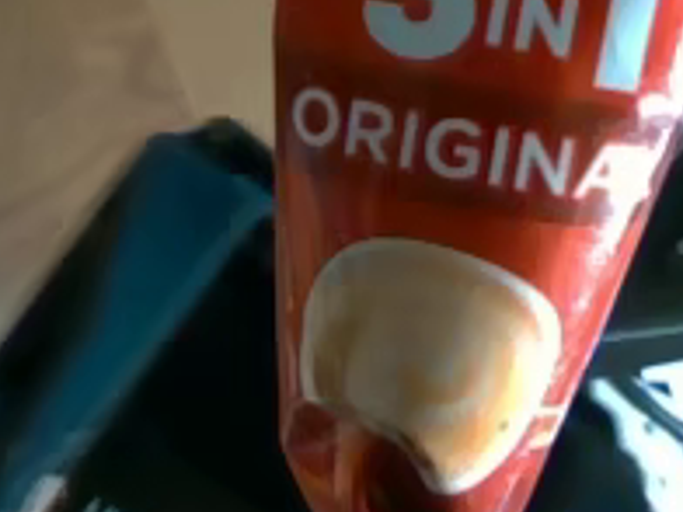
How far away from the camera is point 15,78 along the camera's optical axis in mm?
777

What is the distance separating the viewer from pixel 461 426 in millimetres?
78

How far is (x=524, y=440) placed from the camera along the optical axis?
80mm

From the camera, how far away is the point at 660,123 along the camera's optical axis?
7.5cm

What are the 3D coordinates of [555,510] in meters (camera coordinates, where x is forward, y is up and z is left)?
(0.186, -0.041, -0.035)

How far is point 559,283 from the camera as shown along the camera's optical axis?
0.254 ft

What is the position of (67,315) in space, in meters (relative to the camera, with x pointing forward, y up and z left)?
(0.159, -0.008, 0.037)

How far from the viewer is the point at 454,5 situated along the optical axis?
7.3cm

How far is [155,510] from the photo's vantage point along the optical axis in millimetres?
203

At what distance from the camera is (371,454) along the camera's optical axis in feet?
0.261

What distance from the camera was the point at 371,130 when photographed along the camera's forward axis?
7.7 centimetres

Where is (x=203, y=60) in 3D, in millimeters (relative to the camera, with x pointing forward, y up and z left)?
(1027, 178, 123)
